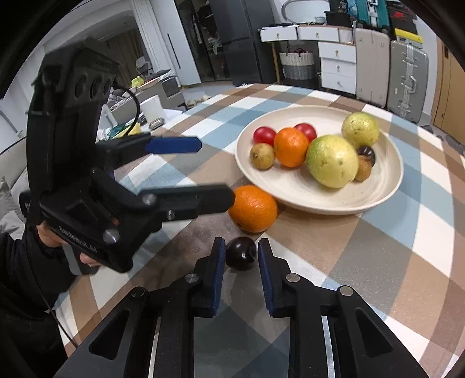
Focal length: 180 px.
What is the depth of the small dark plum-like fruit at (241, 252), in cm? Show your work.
True span ≈ 2.8 cm
Opposite edges: (241, 236), (241, 271)
Apparent span = 271 - 236 = 35 px
Depth = focal length * true span / apparent span = 180 * 2.8 / 35 = 14.4 cm
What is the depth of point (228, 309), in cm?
12.7
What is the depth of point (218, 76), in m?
2.412
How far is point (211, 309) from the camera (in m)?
0.065
